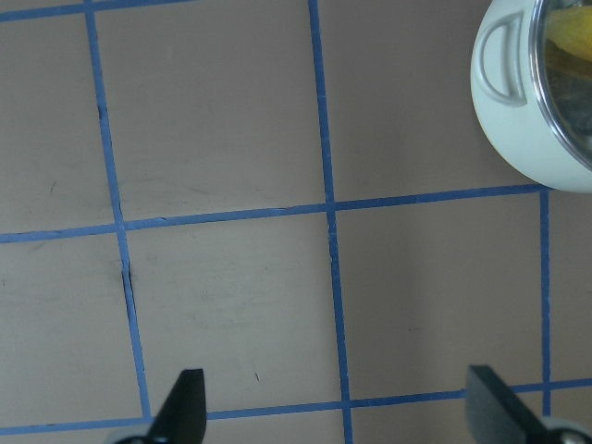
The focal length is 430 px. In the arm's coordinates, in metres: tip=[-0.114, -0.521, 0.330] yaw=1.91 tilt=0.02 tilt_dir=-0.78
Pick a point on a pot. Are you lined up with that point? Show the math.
Pot: at (531, 78)
Spot straight below the gripper: (313, 241)
Error right in the picture ≈ 0.171 m
Error up in the picture ≈ 0.151 m
Picture right, in the arm's axes = (cos(yaw), sin(yaw)) = (cos(1.91), sin(1.91)) = (-0.333, 0.943)
Picture up, in the arm's axes = (-sin(yaw), cos(yaw)) = (-0.943, -0.333)
Move = error right × picture right + error up × picture up = 0.171 × (-0.333, 0.943) + 0.151 × (-0.943, -0.333) = (-0.199, 0.111) m
Goal = tip + move = (-0.114, -0.521) + (-0.199, 0.111) = (-0.313, -0.410) m
Length of the move = √((-0.199)² + 0.111²) = 0.228 m
Lined up (within 0.02 m)? 0.228 ≥ 0.02, so no
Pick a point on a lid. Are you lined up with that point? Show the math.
Lid: at (561, 22)
Spot straight below the gripper: (313, 241)
Error right in the picture ≈ 0.222 m
Error up in the picture ≈ 0.210 m
Picture right, in the arm's axes = (cos(yaw), sin(yaw)) = (cos(1.91), sin(1.91)) = (-0.333, 0.943)
Picture up, in the arm's axes = (-sin(yaw), cos(yaw)) = (-0.943, -0.333)
Move = error right × picture right + error up × picture up = 0.222 × (-0.333, 0.943) + 0.210 × (-0.943, -0.333) = (-0.272, 0.139) m
Goal = tip + move = (-0.114, -0.521) + (-0.272, 0.139) = (-0.386, -0.382) m
Length of the move = √((-0.272)² + 0.139²) = 0.305 m
Lined up (within 0.02 m)? 0.305 ≥ 0.02, so no
